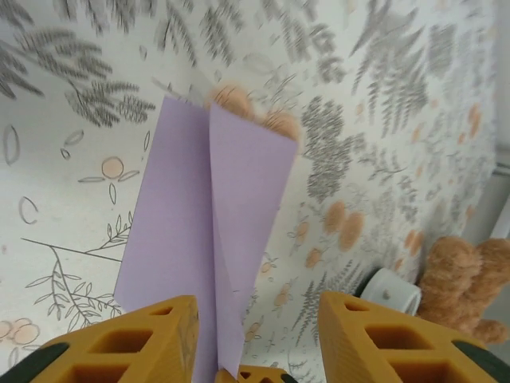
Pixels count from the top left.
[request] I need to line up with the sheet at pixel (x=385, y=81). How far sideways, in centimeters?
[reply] 10.6 cm right
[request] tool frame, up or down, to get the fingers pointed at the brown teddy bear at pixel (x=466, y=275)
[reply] Down
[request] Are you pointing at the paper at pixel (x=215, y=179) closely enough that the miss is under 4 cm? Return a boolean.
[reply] True
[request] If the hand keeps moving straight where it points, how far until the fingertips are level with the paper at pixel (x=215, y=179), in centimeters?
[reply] Around 8.7 cm
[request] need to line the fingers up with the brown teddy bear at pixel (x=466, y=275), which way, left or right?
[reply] Right
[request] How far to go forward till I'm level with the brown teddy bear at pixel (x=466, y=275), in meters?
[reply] Around 0.266 m
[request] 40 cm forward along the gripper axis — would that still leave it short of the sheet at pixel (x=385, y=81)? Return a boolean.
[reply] False
